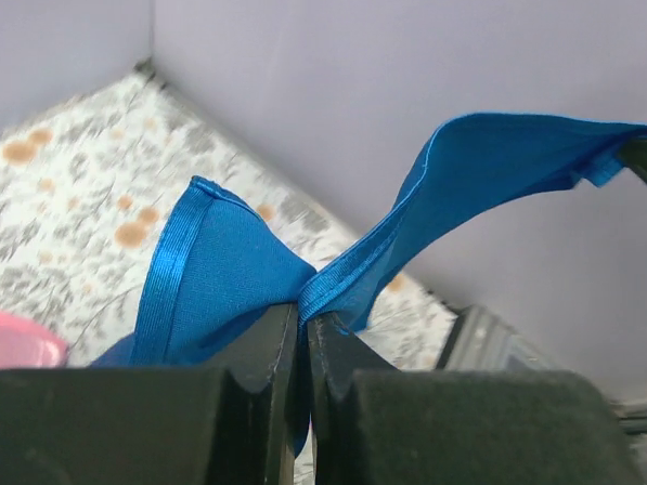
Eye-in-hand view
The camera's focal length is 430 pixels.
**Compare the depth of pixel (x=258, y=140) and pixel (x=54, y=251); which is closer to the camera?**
Pixel (x=54, y=251)

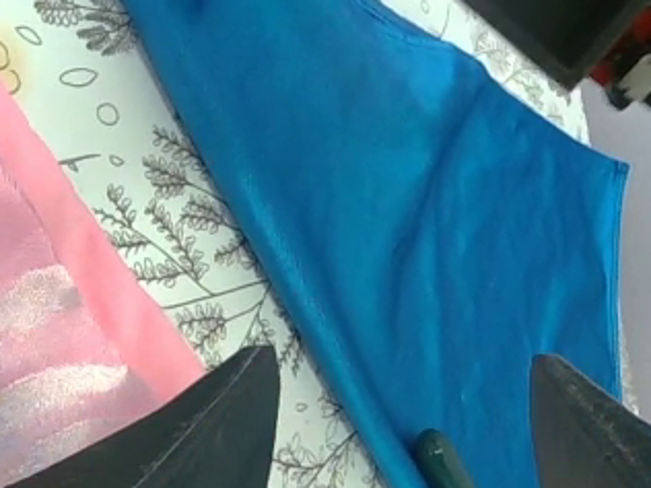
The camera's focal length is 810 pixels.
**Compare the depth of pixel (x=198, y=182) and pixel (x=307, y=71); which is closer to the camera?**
Pixel (x=198, y=182)

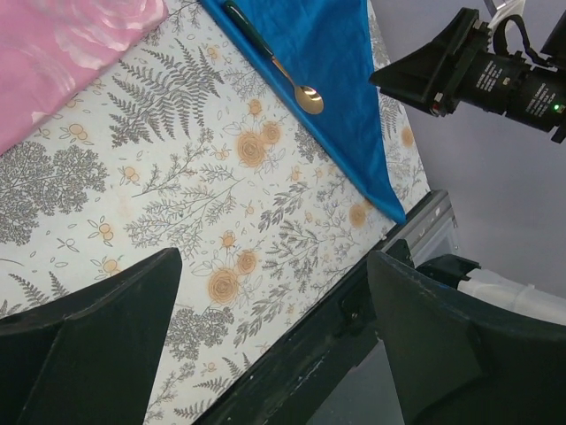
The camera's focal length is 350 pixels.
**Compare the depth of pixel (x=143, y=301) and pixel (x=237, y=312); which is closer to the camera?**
Pixel (x=143, y=301)

